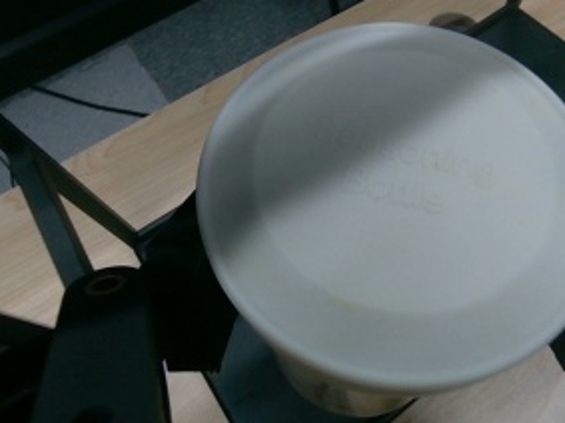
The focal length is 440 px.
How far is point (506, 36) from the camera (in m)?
0.40
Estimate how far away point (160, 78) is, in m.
1.33
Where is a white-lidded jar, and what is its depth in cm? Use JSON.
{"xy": [402, 198], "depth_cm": 7.3}
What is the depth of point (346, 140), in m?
0.08
